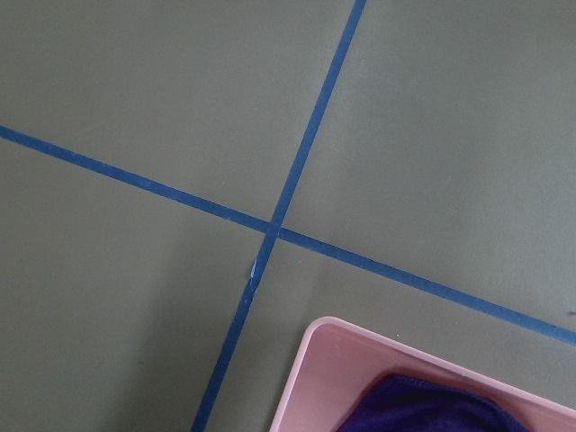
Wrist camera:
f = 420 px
Find the real distance, not the image one, between point (x=179, y=199) and point (x=418, y=202). I need it in cm. Use a full sentence. distance from point (x=179, y=199) to point (x=418, y=202) is roughly 20.8 centimeters
Locate the pink tray with one point. (Use "null" if it's out of view.) (x=342, y=369)
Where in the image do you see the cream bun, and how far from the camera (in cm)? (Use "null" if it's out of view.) null
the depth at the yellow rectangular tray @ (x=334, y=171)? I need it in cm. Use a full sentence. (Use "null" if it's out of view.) null
